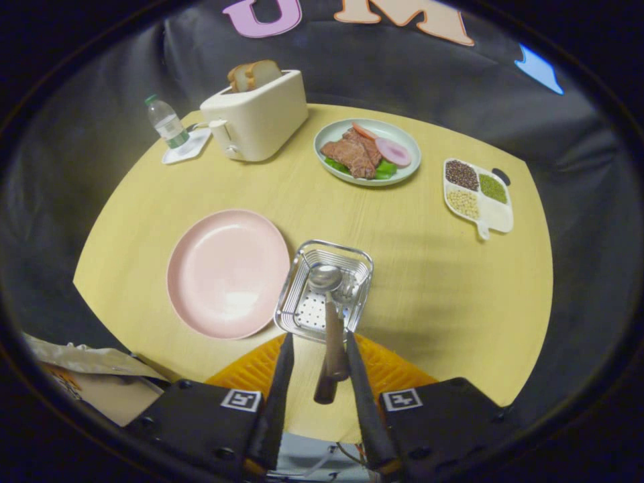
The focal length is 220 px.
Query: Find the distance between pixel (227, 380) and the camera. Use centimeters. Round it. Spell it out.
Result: Eight centimetres
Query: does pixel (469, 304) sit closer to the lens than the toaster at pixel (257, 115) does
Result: Yep
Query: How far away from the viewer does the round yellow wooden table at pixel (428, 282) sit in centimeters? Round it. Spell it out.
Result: Twenty-eight centimetres
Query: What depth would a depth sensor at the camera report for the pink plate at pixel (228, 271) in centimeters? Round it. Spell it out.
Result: Thirty-one centimetres
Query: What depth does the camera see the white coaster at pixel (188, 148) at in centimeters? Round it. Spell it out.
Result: Forty-five centimetres
